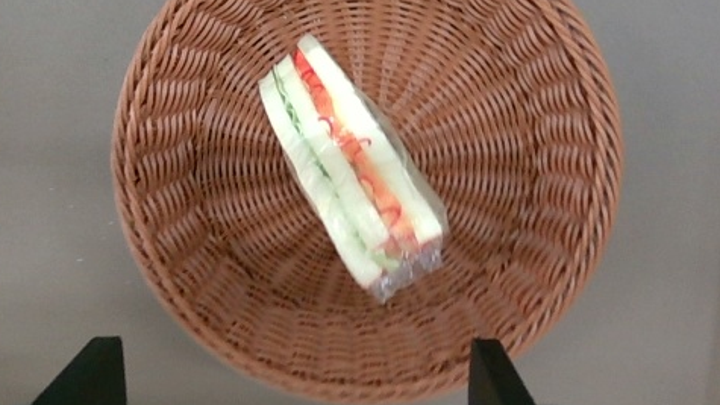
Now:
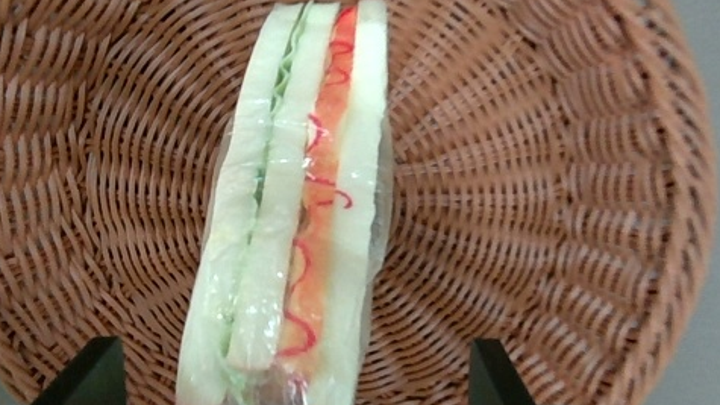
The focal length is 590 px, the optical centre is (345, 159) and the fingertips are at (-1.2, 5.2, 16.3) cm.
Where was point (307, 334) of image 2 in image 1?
[394, 211]
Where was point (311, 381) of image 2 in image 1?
[411, 231]
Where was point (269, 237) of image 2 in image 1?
[343, 184]
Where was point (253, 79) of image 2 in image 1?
[278, 125]
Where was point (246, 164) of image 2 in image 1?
[308, 164]
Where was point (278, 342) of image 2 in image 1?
[383, 225]
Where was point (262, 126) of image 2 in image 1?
[301, 142]
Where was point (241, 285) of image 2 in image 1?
[348, 214]
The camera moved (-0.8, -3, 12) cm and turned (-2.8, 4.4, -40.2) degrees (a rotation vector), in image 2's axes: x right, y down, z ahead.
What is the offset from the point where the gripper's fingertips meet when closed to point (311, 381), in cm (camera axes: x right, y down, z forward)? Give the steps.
Match in image 1: (411, 231)
Lens distortion: small
Without the rotation = (411, 231) rotated by (2.8, -4.4, 40.2) degrees = (317, 214)
Disparity in y = 214 - 381 = -167 px
Pixels from centre = 214 - 159 = 55 px
Depth = (focal length × move down - pixels from centre × move ahead) / disparity = (590 × (-3) - 55 × 12) / (-167) = (-1770 - 660) / (-167) = -2430 / (-167) = 14.6 cm
Right of the camera = (x - centre x) × depth / focal length = (311 - 345) × 14.6 / 590 = -0.8 cm
Down from the camera = (y - centre y) × depth / focal length = (381 - 159) × 14.6 / 590 = 5.5 cm
Offset = (right, down, depth) - fingertips = (-0.8, 5.5, 14.6) - (-1.2, 5.2, 16.3) = (0.4, 0.3, -1.7) cm
If I closed now, would that point be between the fingertips? yes
